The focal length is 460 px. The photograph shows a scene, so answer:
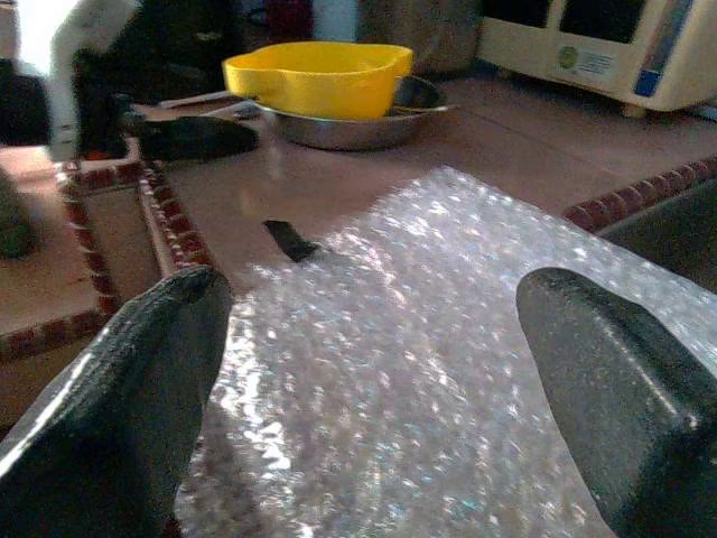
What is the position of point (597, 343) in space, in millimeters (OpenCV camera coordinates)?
(39, 13, 72)

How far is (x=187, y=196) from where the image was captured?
0.936 feet

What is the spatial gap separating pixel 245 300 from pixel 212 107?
0.309 meters

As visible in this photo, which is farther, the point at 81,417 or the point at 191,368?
the point at 191,368

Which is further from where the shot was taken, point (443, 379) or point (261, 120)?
point (261, 120)

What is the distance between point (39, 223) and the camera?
44.2 cm

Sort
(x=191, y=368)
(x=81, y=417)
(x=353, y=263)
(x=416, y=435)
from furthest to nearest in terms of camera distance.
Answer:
(x=353, y=263) → (x=416, y=435) → (x=191, y=368) → (x=81, y=417)

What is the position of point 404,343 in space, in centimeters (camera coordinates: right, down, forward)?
(1.7, 2.8, 15.4)

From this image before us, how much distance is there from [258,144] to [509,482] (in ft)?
1.000

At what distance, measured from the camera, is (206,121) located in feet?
1.071

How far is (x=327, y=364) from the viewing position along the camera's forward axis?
0.496 feet

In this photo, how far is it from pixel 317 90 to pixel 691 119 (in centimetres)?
37.6

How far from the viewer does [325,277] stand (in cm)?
18.5

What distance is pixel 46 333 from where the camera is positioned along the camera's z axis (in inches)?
13.29

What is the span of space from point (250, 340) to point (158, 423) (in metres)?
0.100

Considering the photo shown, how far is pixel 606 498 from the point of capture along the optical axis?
0.069 metres

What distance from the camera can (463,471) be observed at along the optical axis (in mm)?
117

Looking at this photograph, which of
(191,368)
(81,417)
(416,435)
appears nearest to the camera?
(81,417)

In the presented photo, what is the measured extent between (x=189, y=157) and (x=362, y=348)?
23.0cm

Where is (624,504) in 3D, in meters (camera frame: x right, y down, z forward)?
(0.039, 0.035, 0.065)

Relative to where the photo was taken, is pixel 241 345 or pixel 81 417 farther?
pixel 241 345

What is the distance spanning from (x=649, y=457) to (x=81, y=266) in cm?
43.9

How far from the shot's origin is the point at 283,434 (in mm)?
135
